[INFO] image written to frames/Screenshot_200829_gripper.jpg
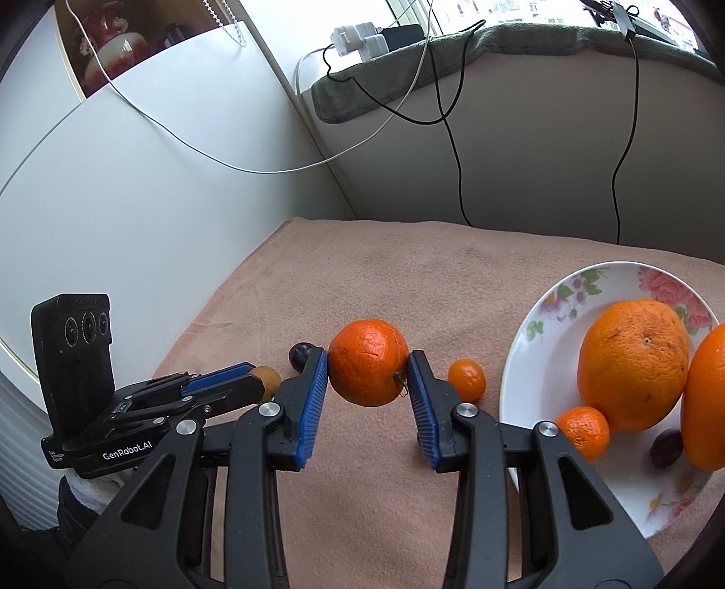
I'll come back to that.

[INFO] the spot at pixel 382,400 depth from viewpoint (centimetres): 11.4
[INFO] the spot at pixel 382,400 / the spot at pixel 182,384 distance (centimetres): 15.4
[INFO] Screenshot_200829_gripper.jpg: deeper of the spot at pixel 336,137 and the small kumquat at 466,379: spot at pixel 336,137
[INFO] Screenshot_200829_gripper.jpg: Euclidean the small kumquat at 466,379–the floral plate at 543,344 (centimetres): 5.3
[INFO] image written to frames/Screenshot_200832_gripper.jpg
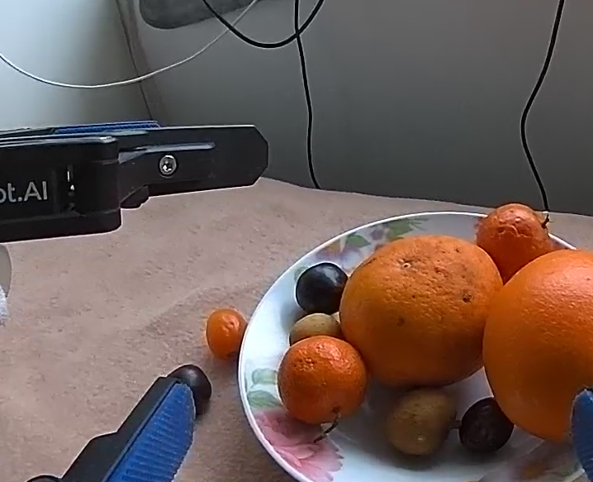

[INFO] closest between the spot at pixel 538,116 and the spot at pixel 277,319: spot at pixel 277,319
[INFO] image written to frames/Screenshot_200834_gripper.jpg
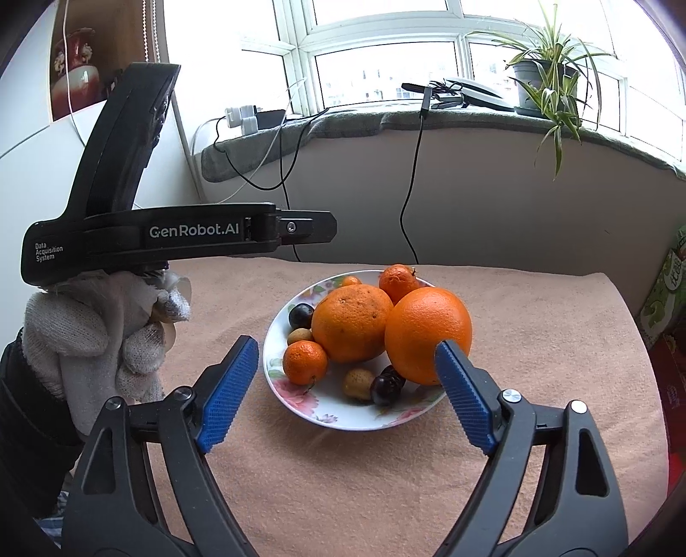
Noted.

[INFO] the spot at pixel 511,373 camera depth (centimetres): 18.9
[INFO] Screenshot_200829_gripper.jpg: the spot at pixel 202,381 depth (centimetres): 16.4
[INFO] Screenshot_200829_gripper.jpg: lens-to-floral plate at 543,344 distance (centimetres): 14.0
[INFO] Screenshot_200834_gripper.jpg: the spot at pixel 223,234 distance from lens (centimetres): 8.9
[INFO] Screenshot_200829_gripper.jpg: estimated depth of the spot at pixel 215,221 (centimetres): 37.1
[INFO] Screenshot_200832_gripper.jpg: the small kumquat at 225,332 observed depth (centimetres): 26.4
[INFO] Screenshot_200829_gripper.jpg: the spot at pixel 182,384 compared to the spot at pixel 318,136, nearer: spot at pixel 182,384
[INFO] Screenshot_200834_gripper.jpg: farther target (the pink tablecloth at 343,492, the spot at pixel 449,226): spot at pixel 449,226
